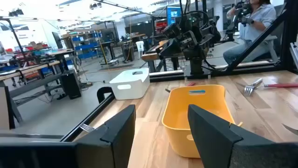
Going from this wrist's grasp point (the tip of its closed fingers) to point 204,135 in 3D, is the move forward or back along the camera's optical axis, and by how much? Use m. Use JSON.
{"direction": "back", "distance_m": 0.028}

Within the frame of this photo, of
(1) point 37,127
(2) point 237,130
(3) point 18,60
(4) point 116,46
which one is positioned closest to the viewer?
(2) point 237,130

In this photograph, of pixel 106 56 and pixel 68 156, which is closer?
pixel 68 156

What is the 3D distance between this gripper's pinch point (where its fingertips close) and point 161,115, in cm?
37.3

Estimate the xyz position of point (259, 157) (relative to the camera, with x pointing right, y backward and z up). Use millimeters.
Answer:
(35, -47, -23)

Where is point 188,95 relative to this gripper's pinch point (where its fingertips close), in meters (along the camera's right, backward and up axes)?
(0.104, -0.339, -0.010)

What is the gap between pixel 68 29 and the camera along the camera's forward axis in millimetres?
4673

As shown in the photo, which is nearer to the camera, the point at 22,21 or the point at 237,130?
the point at 237,130

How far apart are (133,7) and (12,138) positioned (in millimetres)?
4272

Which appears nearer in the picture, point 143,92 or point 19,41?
point 143,92

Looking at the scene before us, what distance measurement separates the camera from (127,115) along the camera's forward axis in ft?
0.27

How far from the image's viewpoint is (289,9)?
555mm

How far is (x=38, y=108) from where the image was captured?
3.24 m

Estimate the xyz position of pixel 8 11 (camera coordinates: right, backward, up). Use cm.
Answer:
(-370.7, -394.4, 193.8)

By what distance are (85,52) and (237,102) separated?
5.37 meters

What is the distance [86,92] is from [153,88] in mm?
3408

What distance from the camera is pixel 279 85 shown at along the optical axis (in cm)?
50.1

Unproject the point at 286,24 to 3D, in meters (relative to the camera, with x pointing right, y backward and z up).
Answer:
(0.526, -0.573, 0.234)

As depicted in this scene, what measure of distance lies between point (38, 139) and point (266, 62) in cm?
269.5

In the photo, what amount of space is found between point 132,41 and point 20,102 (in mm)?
3340

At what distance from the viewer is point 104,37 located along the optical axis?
503.2 centimetres

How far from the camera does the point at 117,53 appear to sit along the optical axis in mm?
5309

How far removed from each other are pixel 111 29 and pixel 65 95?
251.0 centimetres

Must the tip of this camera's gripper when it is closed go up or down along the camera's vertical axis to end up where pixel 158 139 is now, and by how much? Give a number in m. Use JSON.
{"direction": "down", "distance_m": 0.115}

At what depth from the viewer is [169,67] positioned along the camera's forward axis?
3.24 meters

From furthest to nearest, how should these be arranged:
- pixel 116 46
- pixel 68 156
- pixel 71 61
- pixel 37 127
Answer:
1. pixel 116 46
2. pixel 71 61
3. pixel 37 127
4. pixel 68 156

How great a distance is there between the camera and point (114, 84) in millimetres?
622
